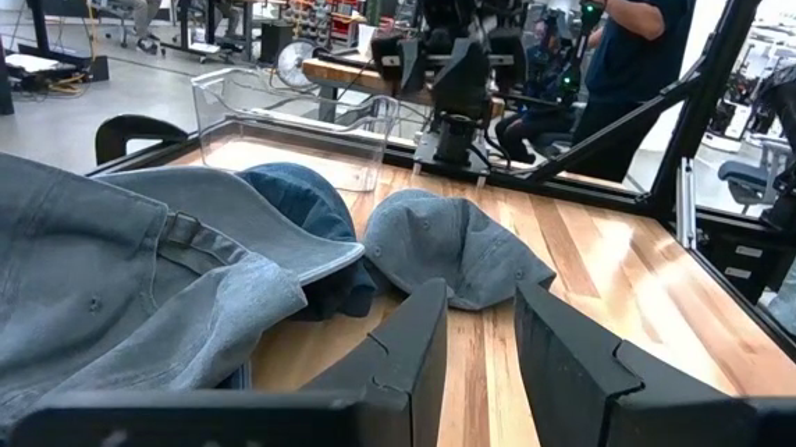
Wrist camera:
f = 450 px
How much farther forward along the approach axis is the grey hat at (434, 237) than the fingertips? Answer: 29.8 centimeters.
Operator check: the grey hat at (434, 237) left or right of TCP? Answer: Left.
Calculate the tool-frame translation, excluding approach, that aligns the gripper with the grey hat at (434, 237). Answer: Left 2.4 centimeters / down 9.9 centimeters.
